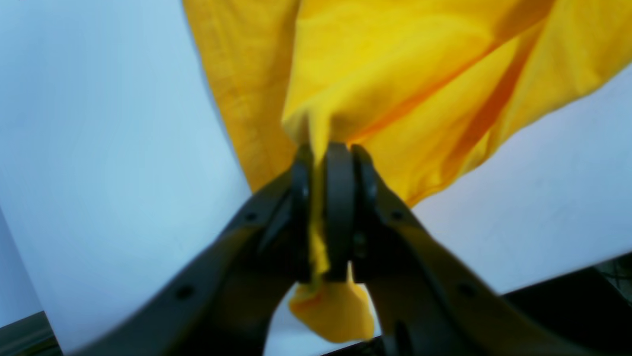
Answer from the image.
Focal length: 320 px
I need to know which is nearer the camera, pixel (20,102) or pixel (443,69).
pixel (443,69)
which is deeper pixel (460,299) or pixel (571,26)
pixel (571,26)
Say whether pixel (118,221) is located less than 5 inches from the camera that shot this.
no
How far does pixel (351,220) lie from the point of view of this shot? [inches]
3.7 inches
